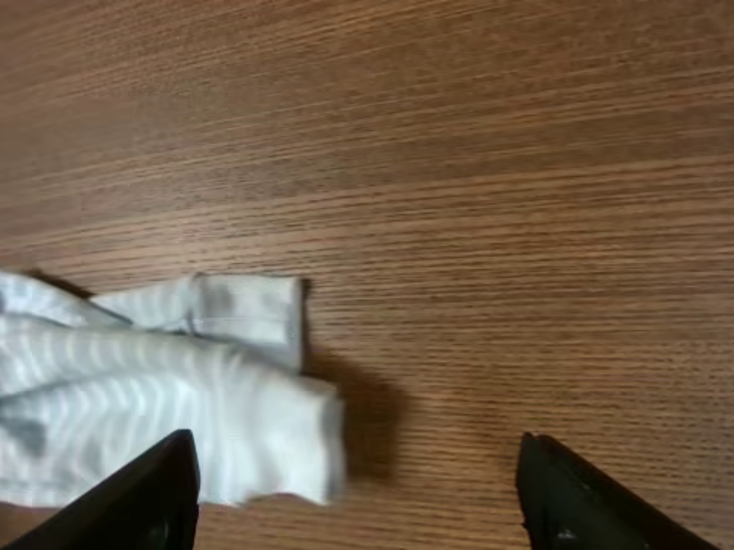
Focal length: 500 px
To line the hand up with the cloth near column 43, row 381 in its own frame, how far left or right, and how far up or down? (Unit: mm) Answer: left: 131 millimeters; down: 50 millimeters
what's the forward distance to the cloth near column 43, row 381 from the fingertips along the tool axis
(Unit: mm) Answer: 88 millimeters
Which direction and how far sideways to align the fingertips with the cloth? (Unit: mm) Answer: left: 131 millimeters
